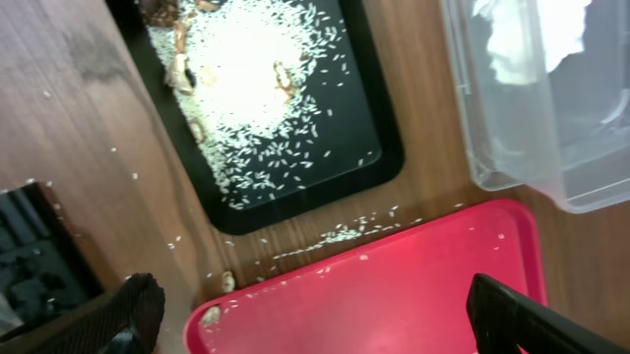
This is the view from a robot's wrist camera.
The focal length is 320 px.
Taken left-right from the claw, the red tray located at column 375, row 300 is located 7.0 cm to the right.
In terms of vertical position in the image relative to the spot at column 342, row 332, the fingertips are further up.
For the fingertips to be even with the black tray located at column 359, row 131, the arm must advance 23.6 cm.
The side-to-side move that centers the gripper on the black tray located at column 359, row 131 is 4.4 cm to the right.
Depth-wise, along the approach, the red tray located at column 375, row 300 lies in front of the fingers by 20.1 cm.
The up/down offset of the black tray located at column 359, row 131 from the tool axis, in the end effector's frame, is 2.6 cm down.
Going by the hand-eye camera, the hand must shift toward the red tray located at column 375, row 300 down.
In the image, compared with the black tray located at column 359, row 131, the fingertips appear lower.
